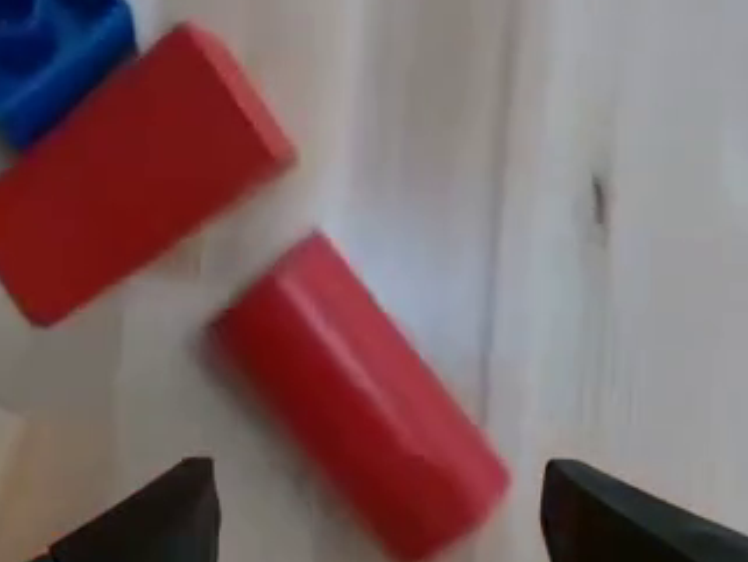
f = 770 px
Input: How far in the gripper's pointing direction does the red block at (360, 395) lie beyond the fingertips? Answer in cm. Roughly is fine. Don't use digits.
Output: Three centimetres.
